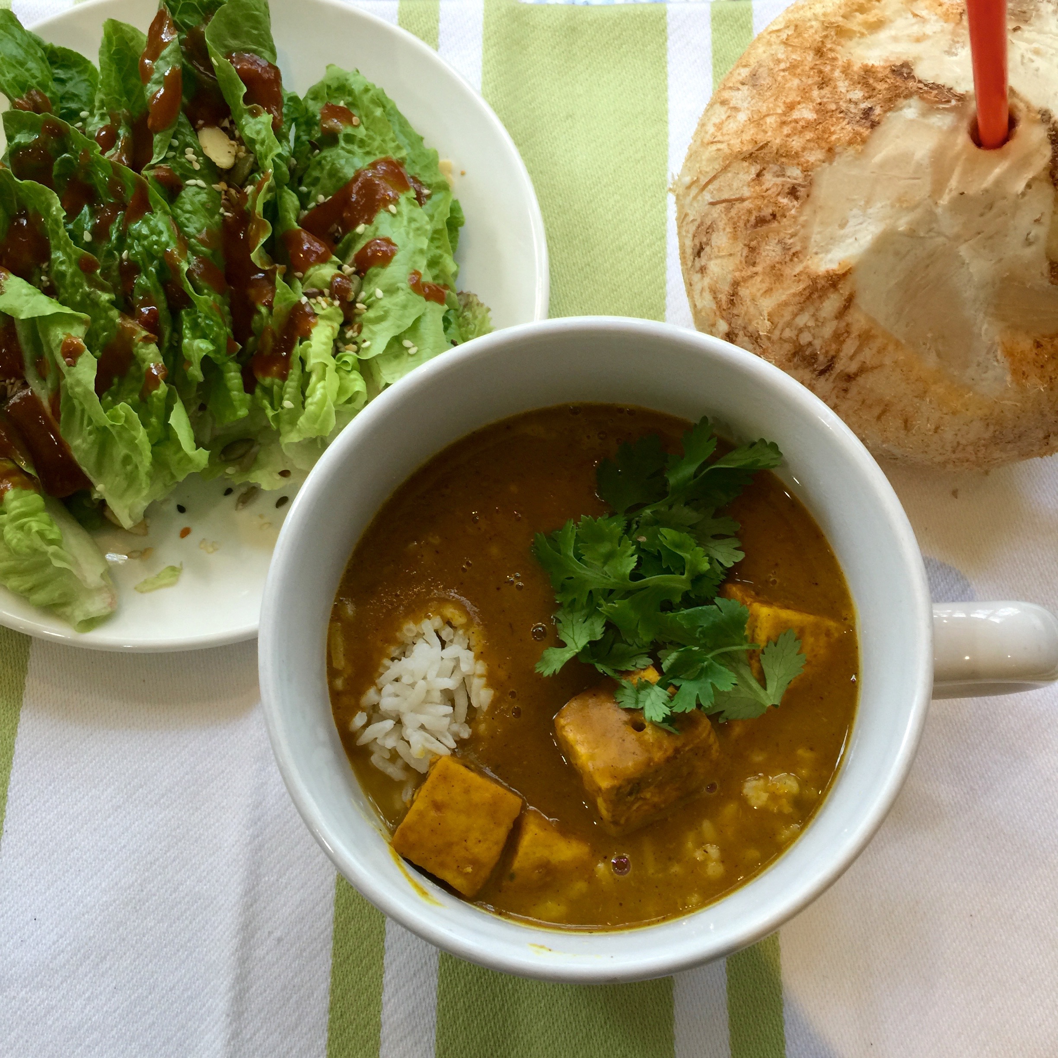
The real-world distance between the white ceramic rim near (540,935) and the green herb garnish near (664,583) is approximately 2.5 inches.
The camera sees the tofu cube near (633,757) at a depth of 10.0 inches.
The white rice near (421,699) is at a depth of 10.4 inches.
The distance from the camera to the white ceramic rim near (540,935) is 9.7 inches.
